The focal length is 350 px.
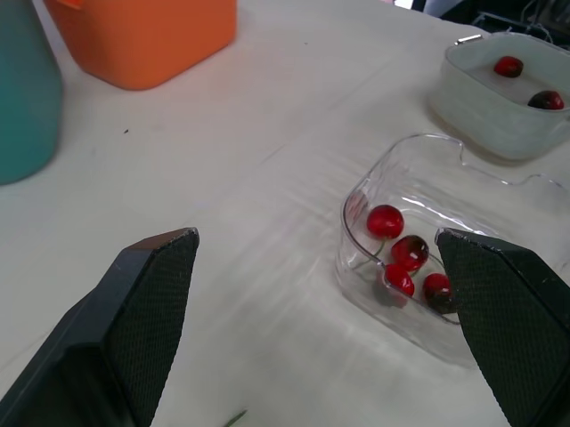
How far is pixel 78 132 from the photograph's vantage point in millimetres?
394

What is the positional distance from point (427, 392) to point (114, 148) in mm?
371

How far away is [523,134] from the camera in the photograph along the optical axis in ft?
1.141

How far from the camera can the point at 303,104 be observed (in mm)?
449

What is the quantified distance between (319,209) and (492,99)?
0.208m

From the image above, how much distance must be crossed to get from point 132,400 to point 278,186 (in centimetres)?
29.5

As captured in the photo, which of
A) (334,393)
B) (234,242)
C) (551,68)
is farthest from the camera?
(551,68)

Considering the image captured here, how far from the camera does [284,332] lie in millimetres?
253

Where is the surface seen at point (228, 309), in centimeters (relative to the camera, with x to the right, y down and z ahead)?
(-4.3, 7.4, 26.3)

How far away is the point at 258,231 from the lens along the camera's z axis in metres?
0.314

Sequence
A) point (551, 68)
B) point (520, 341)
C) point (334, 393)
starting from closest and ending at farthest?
point (520, 341) → point (334, 393) → point (551, 68)

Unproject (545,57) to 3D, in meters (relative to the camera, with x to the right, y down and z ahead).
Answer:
(0.319, -0.188, 0.425)

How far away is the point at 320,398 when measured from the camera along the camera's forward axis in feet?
0.736

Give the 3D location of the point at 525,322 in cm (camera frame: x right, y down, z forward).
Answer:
(4.6, 2.2, 6.7)

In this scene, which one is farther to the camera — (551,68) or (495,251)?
(551,68)

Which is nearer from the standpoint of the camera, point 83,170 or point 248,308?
point 248,308

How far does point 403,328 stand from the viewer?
258 millimetres

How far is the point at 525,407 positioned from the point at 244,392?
191 mm

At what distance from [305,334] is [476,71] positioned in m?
0.408

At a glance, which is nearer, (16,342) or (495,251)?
(495,251)

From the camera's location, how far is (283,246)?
0.999 ft

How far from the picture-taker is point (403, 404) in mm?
224

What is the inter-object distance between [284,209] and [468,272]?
9.84 inches
